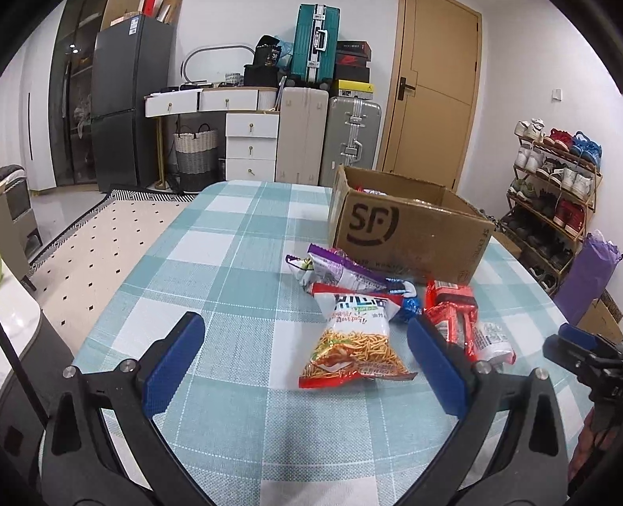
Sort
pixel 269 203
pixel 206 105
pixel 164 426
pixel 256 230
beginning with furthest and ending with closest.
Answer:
pixel 206 105 → pixel 269 203 → pixel 256 230 → pixel 164 426

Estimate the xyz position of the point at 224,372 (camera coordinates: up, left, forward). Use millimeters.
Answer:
(-98, 70, 172)

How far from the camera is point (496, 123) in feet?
5.006

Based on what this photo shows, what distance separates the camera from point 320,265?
23.1cm

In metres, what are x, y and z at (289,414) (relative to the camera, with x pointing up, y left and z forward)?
(-0.120, 0.016, 0.151)

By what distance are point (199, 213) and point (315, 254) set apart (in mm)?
269

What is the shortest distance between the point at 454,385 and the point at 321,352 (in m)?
0.114

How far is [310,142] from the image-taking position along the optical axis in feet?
4.841

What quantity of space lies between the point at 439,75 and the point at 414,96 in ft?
1.279

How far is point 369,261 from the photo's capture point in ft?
0.929

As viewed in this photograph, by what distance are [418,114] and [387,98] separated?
32.8cm

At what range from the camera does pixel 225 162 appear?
159.4 centimetres

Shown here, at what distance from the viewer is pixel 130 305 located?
0.203 m

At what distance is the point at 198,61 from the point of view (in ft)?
4.488

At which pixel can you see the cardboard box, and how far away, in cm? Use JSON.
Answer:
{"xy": [407, 237], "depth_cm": 26.2}

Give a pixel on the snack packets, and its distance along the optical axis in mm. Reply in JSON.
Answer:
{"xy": [352, 339], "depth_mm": 167}

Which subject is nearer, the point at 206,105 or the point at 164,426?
the point at 164,426

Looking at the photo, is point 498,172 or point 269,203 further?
point 498,172

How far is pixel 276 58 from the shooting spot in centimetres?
120.2
